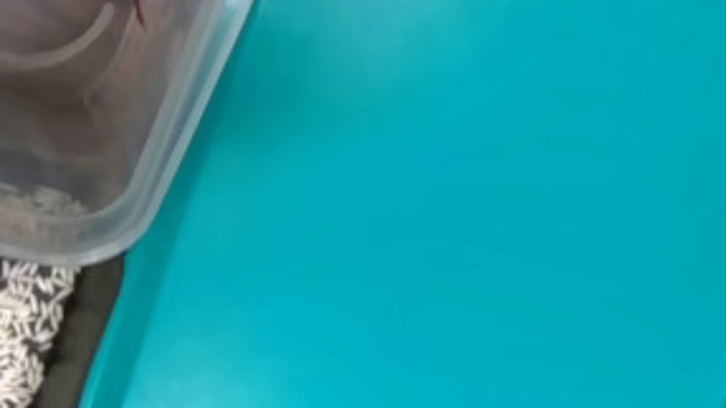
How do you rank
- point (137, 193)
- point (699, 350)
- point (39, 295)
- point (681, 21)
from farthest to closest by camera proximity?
point (699, 350) > point (681, 21) > point (39, 295) > point (137, 193)

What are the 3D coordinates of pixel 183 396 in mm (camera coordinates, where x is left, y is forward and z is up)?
(67, 318, -72)

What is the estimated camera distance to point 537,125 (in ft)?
1.04

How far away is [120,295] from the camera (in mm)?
283

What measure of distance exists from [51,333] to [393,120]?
0.14m

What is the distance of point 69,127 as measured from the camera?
0.27 metres

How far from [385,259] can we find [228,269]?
59mm

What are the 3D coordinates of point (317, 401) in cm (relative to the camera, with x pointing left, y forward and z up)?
(1.7, 33.3, -7.9)

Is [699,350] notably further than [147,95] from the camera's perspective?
Yes

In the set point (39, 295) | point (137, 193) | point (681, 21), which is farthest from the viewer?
point (681, 21)

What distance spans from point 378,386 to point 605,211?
0.12 meters

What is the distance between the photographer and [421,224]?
1.045ft

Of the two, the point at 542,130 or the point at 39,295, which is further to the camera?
the point at 542,130

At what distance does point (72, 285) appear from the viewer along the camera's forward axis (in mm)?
292

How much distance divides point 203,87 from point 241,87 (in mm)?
102

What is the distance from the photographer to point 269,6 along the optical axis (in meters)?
0.28

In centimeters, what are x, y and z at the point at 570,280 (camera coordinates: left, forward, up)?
(-8.8, 34.4, -3.2)

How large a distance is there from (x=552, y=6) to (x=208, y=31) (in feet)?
0.55

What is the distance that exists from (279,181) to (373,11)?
69 mm

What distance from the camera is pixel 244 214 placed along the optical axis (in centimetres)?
30.0

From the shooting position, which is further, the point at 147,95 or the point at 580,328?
the point at 580,328

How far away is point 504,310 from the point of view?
34.1 cm

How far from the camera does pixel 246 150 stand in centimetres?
29.2
